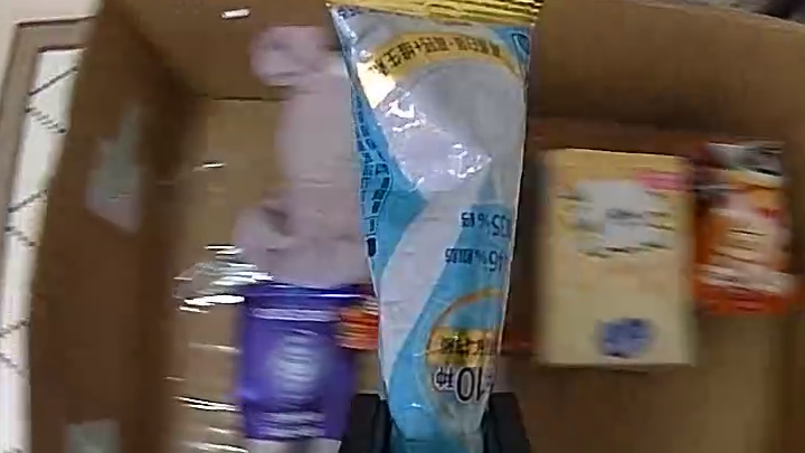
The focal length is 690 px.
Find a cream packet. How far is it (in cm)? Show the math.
Position in the image: (613, 243)
Edge pixels: (612, 369), (619, 152)
Size in pixels = √((619 − 612)² + (369 − 152)²) = 217 px
Actual size ≈ 8.9 cm
Distance = focal length × actual size / size in pixels = 690 × 8.9 / 217 = 28.3 cm
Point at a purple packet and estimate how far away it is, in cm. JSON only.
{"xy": [289, 379], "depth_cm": 28.4}
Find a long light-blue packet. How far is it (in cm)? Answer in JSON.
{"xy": [441, 200], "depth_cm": 10.8}
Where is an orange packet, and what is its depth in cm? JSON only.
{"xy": [740, 227], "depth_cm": 27.6}
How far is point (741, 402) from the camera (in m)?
0.304
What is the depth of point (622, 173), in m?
0.276
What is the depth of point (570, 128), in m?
0.324
